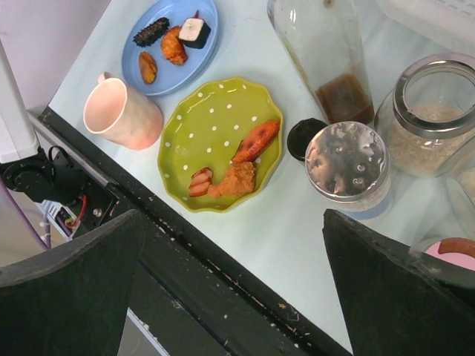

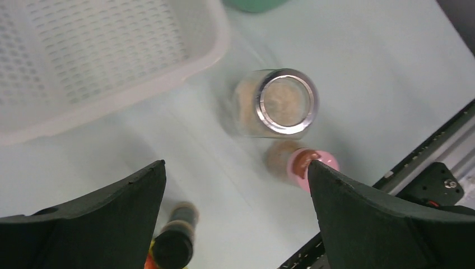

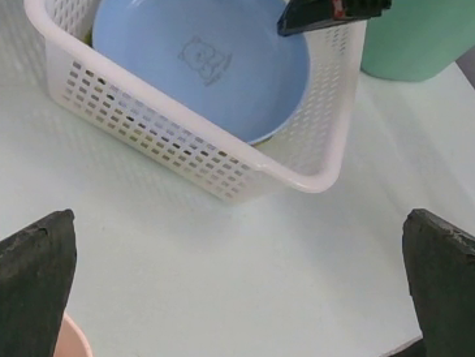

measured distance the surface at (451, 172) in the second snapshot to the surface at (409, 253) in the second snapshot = 44.1 centimetres
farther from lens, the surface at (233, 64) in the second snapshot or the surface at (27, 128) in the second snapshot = The surface at (233, 64) in the second snapshot
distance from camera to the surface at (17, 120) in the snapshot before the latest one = 24.8 centimetres
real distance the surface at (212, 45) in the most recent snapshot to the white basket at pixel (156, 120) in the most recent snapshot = 13.8 centimetres
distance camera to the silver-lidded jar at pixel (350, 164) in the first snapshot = 22.2 centimetres
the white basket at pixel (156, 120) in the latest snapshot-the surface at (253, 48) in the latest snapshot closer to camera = The white basket at pixel (156, 120) in the latest snapshot
